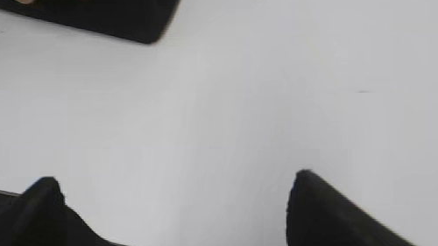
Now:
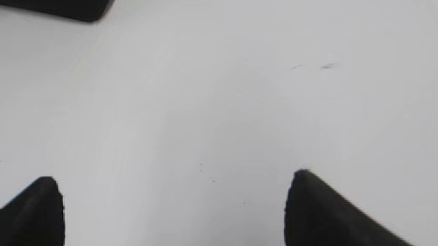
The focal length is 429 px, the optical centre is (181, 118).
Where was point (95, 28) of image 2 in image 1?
[152, 49]
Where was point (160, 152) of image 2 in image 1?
[207, 163]
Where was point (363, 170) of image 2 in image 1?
[393, 189]
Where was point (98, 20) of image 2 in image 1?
[156, 42]
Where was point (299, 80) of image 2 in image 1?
[336, 103]
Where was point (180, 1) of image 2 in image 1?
[229, 25]
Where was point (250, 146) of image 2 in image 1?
[289, 162]
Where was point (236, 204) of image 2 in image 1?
[273, 213]
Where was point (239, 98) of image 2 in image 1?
[280, 117]
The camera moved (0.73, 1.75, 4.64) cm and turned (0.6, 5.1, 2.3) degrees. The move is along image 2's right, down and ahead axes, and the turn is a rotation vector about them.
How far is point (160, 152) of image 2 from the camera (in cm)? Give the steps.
Match in image 1: (207, 163)
Lens distortion: small
Corrected for the turn = (207, 163) rotated by (-0.6, -5.1, -2.3) degrees = (171, 167)
Parallax in y = 167 - 152 = 15 px
Pixels from centre = 167 - 118 = 49 px
Depth = (focal length · move down - pixels from centre · move ahead) / parallax = (429 · 1.75 - 49 · 4.64) / 15 = (750.75 - 227.36) / 15 = 523.39 / 15 = 34.9 cm
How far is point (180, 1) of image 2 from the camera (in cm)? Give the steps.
Match in image 1: (229, 25)
Lens distortion: small
Corrected for the turn = (229, 25) rotated by (-0.6, -5.1, -2.3) degrees = (187, 29)
Parallax in y = 29 - 1 = 28 px
Pixels from centre = 29 - 118 = -89 px
Depth = (focal length · move down - pixels from centre · move ahead) / parallax = (429 · 1.75 - (-89) · 4.64) / 28 = (750.75 - (-412.96)) / 28 = 1163.71 / 28 = 41.6 cm
